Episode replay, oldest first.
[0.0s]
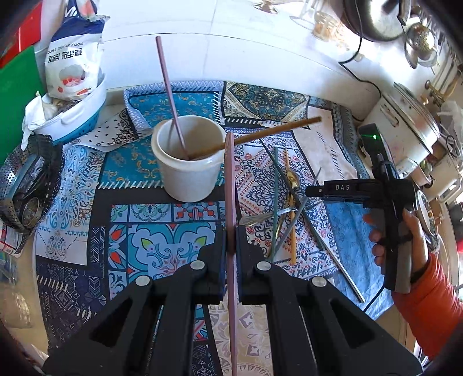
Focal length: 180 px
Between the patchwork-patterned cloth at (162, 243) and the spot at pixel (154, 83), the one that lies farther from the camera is the spot at pixel (154, 83).
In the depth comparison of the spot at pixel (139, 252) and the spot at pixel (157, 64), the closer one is the spot at pixel (139, 252).
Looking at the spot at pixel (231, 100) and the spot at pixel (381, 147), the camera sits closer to the spot at pixel (381, 147).
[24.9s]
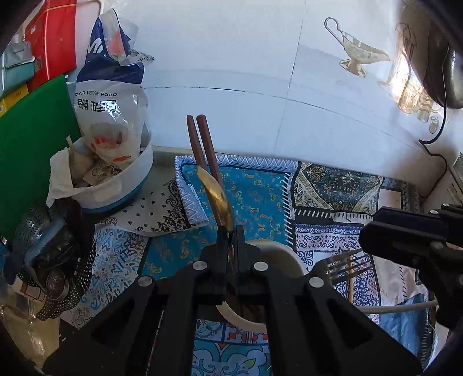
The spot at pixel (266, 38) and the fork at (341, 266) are 15.0 inches apart.
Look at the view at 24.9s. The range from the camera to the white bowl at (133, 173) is 9.0 inches.
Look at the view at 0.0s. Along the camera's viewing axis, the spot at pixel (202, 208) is 10.1 inches out.
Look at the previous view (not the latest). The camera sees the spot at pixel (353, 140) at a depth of 17.6 inches.
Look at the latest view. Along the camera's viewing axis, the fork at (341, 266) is 9.5 inches out.
